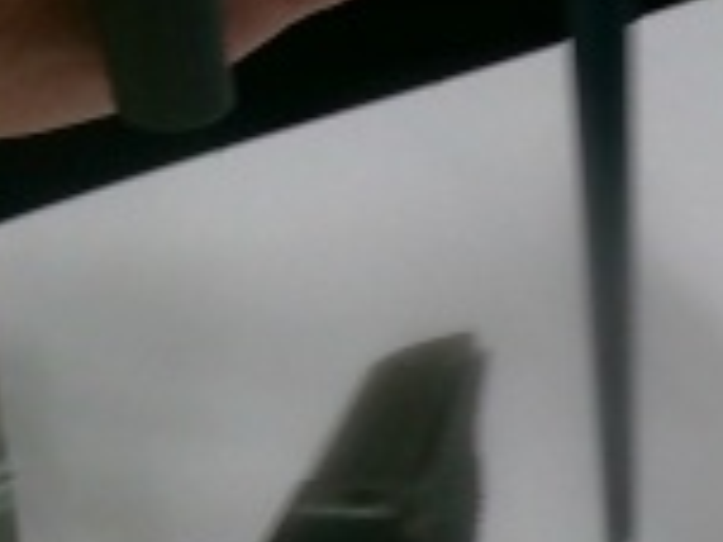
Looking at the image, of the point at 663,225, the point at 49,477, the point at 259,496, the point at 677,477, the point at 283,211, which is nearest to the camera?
the point at 677,477

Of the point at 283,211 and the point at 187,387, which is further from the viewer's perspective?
the point at 283,211

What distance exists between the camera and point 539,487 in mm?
329

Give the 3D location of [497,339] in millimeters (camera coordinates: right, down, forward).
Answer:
(53, 27, 399)

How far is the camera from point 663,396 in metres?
0.35

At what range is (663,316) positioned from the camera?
387 mm

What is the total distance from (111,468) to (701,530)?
213 millimetres

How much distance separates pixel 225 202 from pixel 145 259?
0.172 feet

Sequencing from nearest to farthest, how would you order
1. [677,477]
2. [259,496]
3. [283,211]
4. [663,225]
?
[677,477], [259,496], [663,225], [283,211]

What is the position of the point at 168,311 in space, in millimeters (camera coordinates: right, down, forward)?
(-80, 19, 472)

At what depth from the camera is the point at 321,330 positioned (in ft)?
1.42

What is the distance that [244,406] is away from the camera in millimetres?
404

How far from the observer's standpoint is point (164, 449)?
1.294 feet

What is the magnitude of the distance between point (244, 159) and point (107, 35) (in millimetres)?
367

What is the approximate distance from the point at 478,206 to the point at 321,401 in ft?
0.46

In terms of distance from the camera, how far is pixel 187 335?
17.80 inches

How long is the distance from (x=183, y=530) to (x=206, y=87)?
186 mm

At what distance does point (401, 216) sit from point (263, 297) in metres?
0.08

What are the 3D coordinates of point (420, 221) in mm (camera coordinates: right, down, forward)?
(29, -23, 487)

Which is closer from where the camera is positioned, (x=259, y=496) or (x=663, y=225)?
(x=259, y=496)

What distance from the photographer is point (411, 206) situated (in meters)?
0.50

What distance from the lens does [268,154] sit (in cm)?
57.8
